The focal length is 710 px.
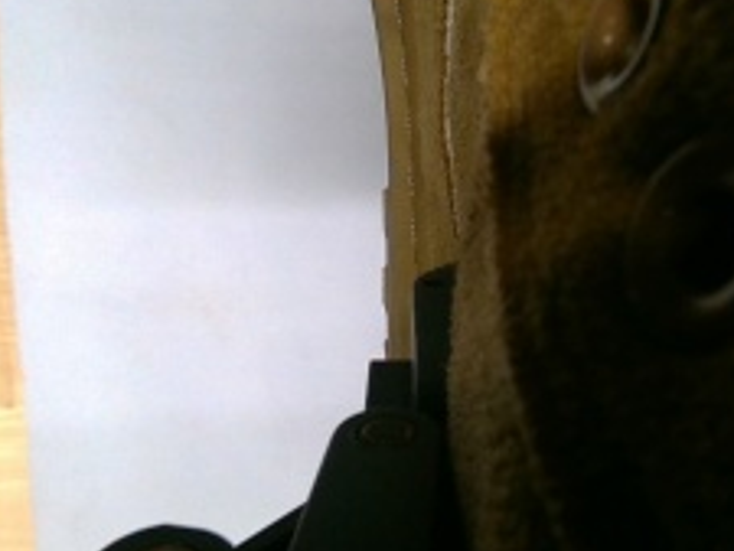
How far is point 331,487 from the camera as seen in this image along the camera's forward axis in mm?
79

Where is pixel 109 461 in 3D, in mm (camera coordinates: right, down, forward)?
(-129, 94, 364)

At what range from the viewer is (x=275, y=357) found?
361mm

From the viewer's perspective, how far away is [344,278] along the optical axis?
0.358m

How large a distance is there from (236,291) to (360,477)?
0.282 meters

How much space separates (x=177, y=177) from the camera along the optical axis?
1.138ft

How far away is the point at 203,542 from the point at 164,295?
29.3cm

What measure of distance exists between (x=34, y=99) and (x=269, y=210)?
0.118 meters

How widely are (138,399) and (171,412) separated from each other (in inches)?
0.67

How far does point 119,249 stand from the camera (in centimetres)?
35.0

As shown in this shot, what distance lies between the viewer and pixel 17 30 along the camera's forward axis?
33.6 cm

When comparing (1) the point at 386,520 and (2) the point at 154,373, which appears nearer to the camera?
(1) the point at 386,520

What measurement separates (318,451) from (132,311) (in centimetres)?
11.7

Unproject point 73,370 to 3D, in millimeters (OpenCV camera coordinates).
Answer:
(-143, 47, 357)

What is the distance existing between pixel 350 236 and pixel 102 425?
0.510 feet

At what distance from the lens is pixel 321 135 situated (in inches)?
13.69

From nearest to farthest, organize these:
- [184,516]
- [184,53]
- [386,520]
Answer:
[386,520], [184,53], [184,516]

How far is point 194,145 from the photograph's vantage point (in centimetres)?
34.5

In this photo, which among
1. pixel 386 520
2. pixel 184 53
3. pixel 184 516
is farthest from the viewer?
pixel 184 516

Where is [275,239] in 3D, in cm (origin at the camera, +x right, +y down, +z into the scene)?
(-4.4, -1.7, 35.3)

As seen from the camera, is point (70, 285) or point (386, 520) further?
point (70, 285)

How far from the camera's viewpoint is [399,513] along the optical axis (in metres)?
0.075

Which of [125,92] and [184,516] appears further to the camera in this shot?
[184,516]
